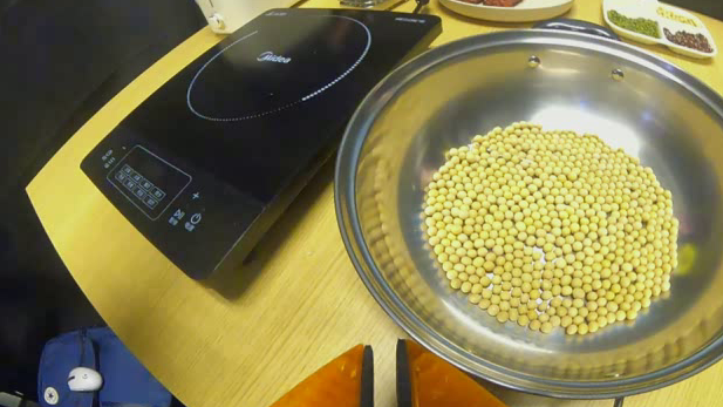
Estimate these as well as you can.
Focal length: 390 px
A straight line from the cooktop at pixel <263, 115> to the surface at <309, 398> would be 256 mm long.
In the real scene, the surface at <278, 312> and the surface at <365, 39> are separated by 290 mm, point to point.
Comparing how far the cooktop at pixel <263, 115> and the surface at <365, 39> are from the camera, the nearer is the cooktop at pixel <263, 115>.
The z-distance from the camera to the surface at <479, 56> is 258 mm.
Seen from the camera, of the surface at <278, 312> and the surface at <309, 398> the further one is the surface at <278, 312>.
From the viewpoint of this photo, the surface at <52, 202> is 391 mm away.
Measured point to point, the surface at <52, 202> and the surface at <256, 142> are 367 mm apart.
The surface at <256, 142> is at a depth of 277 mm.
